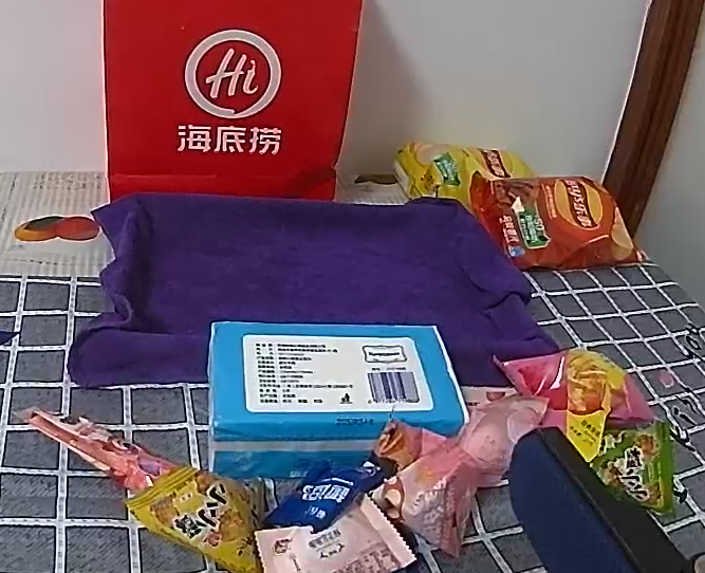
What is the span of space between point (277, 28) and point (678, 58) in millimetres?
574

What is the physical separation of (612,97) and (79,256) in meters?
0.719

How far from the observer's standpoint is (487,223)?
646mm

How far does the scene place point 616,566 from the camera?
0.260 feet

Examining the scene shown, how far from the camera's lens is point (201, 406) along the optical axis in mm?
434

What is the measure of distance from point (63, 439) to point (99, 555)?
0.247ft

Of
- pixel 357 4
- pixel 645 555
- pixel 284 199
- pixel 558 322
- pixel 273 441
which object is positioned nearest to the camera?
pixel 645 555

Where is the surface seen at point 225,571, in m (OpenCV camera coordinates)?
(-0.065, 0.159, 0.333)

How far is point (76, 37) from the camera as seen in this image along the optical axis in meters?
0.585

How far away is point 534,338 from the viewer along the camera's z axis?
1.655 ft

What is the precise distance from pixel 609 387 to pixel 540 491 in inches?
14.36

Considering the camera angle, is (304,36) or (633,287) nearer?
(304,36)

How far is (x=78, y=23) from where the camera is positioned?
22.77 inches

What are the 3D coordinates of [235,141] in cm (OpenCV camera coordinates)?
(-10.7, -13.4, 58.3)

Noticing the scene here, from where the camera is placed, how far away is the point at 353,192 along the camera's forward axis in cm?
73.0

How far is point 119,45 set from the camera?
49.8 cm

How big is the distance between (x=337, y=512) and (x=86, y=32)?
0.524m

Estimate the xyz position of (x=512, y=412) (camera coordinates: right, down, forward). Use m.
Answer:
(0.102, 0.079, 0.398)

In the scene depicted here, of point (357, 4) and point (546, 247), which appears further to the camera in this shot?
point (546, 247)

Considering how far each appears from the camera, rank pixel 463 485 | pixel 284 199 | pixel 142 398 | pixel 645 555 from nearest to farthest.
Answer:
pixel 645 555 → pixel 463 485 → pixel 142 398 → pixel 284 199

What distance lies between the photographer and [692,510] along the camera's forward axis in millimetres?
416

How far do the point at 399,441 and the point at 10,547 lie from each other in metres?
0.229

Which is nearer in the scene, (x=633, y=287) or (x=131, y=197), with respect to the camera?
(x=131, y=197)
